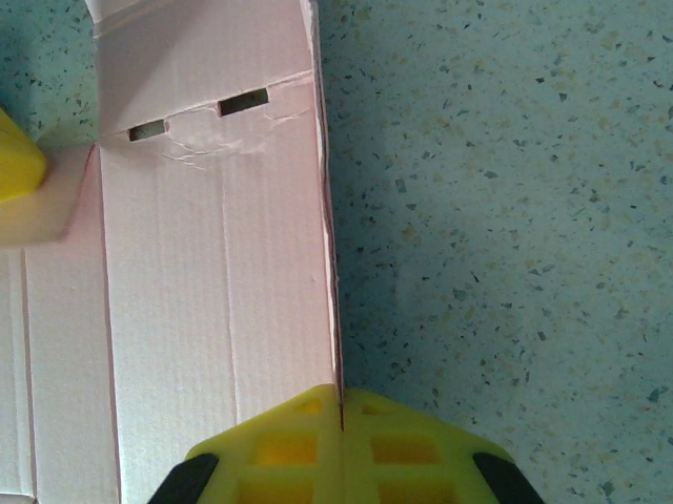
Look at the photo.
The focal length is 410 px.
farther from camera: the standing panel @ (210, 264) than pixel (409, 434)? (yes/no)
yes
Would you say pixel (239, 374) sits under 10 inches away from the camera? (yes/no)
yes
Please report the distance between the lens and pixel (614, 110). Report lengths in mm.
Approximately 122 millimeters.
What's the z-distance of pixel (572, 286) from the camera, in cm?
That's 12.5 centimeters.
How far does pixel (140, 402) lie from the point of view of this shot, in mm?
The depth is 156 millimeters.
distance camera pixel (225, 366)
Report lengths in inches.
That's 5.6 inches.
